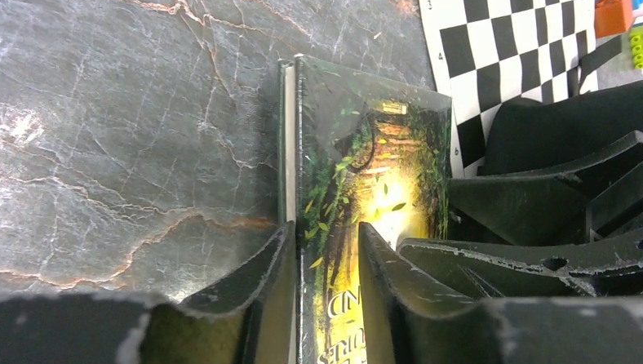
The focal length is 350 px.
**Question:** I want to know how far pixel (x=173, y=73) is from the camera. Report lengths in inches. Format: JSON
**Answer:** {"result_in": 6.3}

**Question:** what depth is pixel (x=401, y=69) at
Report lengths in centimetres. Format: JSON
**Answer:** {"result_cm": 24.2}

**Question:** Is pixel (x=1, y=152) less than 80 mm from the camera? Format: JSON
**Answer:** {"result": false}

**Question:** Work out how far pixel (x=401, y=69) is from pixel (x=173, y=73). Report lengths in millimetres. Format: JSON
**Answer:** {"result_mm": 149}

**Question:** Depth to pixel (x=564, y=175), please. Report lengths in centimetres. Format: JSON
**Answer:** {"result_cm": 20.9}

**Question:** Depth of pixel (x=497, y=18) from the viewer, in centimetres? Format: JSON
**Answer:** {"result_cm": 30.5}

